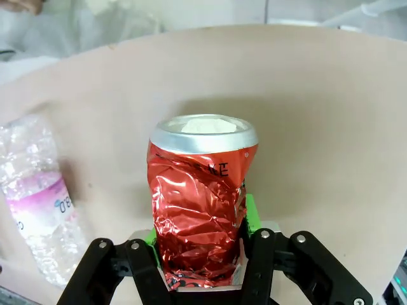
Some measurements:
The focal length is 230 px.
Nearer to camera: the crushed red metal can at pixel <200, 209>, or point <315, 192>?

the crushed red metal can at pixel <200, 209>

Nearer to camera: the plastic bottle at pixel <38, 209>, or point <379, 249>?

the plastic bottle at pixel <38, 209>

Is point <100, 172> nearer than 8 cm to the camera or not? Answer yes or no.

no

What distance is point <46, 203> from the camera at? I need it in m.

about 0.125 m

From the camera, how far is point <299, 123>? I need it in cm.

about 13.6 cm

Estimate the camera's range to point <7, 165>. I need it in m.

about 0.115 m

